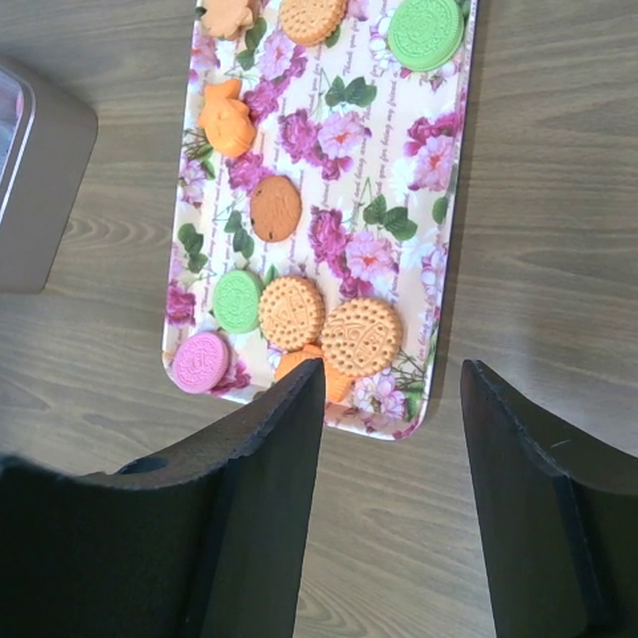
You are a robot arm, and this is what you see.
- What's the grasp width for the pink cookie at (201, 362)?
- 4.5 cm.
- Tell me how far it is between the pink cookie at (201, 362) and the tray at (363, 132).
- 19.1 cm.
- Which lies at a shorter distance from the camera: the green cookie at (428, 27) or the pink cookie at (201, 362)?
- The green cookie.
